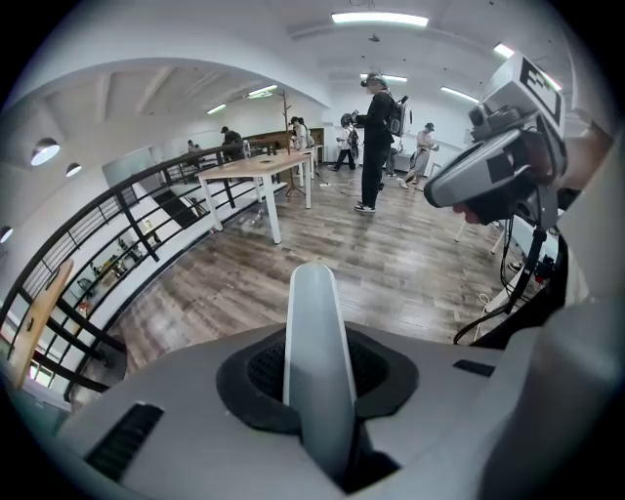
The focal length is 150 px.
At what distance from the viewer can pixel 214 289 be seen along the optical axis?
1.050m

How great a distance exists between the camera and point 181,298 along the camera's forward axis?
0.956 meters

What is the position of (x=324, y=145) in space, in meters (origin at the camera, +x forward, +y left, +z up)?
(4.817, -0.416, 3.907)

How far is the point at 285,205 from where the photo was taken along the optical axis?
2208mm

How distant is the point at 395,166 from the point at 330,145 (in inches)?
98.25

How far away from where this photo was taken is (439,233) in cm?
165.5

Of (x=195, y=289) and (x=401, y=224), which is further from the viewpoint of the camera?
(x=401, y=224)

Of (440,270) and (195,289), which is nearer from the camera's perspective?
(195,289)

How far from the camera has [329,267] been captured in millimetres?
1254

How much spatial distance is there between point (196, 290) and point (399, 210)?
2.781 m

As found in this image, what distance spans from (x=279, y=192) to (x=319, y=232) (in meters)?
1.532

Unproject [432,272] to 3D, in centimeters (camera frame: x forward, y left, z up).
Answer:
(116.2, -111.2, -21.7)

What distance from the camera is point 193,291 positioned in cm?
102.0

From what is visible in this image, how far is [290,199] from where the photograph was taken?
2.389m

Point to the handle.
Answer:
[315,361]

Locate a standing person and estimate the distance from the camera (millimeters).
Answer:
[375,141], 1299 millimeters

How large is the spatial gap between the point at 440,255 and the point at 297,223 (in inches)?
67.66

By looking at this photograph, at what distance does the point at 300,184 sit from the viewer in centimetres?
307.5

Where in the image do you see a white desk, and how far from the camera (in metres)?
(257,173), 1.035 metres

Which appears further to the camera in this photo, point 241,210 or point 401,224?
point 241,210
